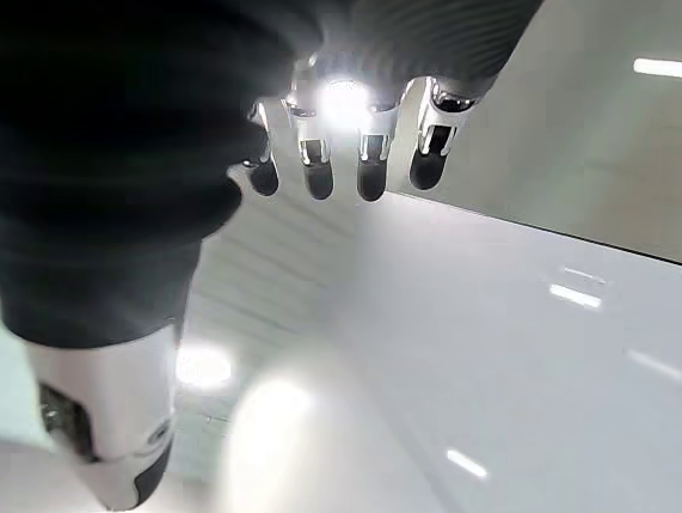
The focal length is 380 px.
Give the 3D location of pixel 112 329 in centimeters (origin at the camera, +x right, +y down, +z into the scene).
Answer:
(-3.3, 1.0, 5.3)

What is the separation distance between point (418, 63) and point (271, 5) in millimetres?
54

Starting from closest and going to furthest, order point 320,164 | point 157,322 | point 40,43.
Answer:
point 40,43 → point 157,322 → point 320,164

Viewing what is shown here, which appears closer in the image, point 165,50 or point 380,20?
point 165,50

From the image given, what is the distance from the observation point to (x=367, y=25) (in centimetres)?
7.6

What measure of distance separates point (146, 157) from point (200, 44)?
13mm

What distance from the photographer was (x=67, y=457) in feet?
0.201

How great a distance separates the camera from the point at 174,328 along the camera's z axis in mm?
62

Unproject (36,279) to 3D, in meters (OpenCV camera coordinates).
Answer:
(-0.038, 0.003, 0.047)

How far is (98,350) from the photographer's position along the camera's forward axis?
5.4 cm

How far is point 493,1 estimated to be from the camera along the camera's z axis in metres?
0.065

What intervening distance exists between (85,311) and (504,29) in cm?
8.1

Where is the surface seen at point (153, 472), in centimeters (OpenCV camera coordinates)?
(-3.6, 4.2, 7.0)

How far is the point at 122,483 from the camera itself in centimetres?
6.7

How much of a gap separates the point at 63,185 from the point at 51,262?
0.034ft

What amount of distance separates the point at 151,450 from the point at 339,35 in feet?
0.280

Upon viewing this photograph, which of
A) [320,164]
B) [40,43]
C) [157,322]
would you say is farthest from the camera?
[320,164]

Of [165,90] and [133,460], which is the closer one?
[165,90]

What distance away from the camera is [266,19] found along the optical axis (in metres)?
0.045

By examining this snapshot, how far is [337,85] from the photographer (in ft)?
0.330

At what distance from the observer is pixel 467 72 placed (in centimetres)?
8.5

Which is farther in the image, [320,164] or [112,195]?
[320,164]
